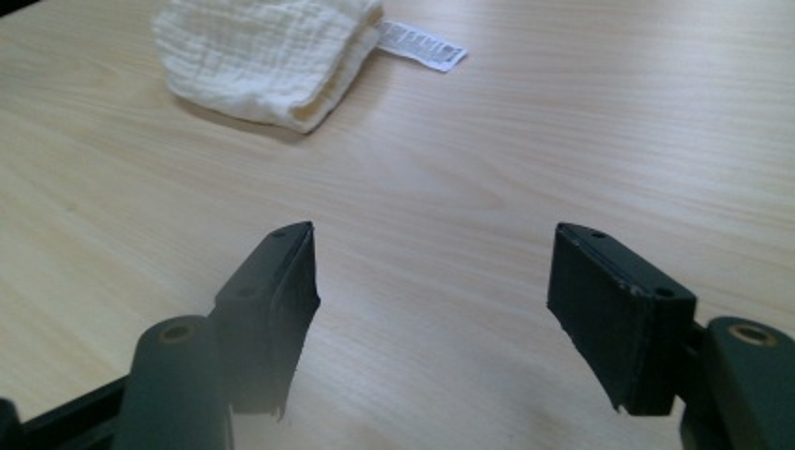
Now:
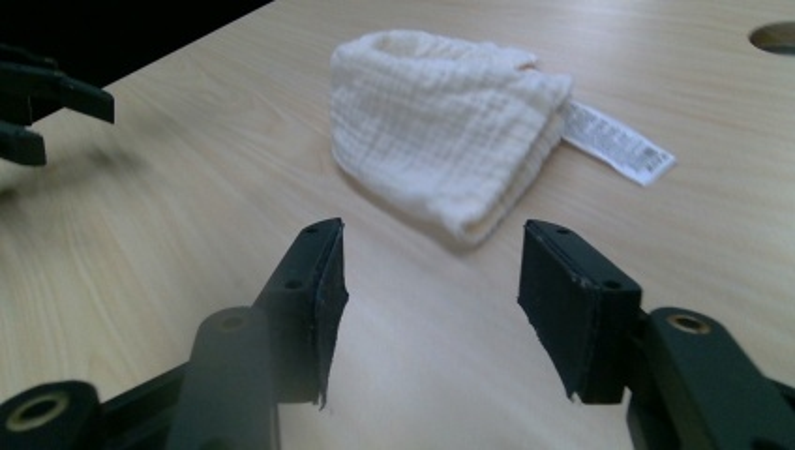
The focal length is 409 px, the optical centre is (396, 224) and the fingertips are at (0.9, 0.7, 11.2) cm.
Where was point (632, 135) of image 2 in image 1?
[435, 40]
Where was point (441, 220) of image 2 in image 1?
[270, 110]
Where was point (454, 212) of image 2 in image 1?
[281, 101]
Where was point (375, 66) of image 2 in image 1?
out of view
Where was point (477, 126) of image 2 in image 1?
[296, 31]
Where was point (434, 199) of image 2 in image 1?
[262, 94]
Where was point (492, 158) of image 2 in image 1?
[313, 57]
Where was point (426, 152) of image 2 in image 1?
[254, 61]
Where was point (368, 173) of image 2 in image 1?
[201, 89]
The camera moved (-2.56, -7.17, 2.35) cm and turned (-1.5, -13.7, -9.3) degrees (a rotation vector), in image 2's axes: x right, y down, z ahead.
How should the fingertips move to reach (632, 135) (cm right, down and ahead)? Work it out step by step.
In image 1: (435, 40)
Lens distortion: small
With the camera's turn undone = (435, 40) rotated by (1.5, 13.7, 9.3) degrees = (572, 33)
Disparity in y = 33 - 135 = -102 px
Pixels from centre = 33 - 224 = -191 px
Depth = (focal length × move down - pixels from centre × move ahead) / disparity = (409 × (-7.17) - (-191) × 2.35) / (-102) = (-2932.53 - (-448.85)) / (-102) = -2483.68 / (-102) = 24.3 cm
Right of the camera = (x - centre x) × depth / focal length = (632 - 396) × 24.3 / 409 = 14.0 cm
Down from the camera = (y - centre y) × depth / focal length = (135 - 224) × 24.3 / 409 = -5.3 cm
Offset = (right, down, depth) - fingertips = (14.0, -5.3, 24.3) - (0.9, 0.7, 11.2) = (13.1, -6.0, 13.1) cm
Would closing now pinch that exact spot? no
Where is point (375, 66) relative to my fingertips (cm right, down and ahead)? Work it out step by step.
In image 1: out of view, so can't triangulate
Depth by eye ≈ 25.3 cm
Right of the camera = (x - centre x) × depth / focal length = (375 - 396) × 25.3 / 409 = -1.3 cm
Down from the camera = (y - centre y) × depth / focal length = (66 - 224) × 25.3 / 409 = -9.8 cm
Offset = (right, down, depth) - fingertips = (-1.3, -9.8, 25.3) - (0.9, 0.7, 11.2) = (-2.2, -10.5, 14.1) cm
Would closing now pinch that exact spot? no
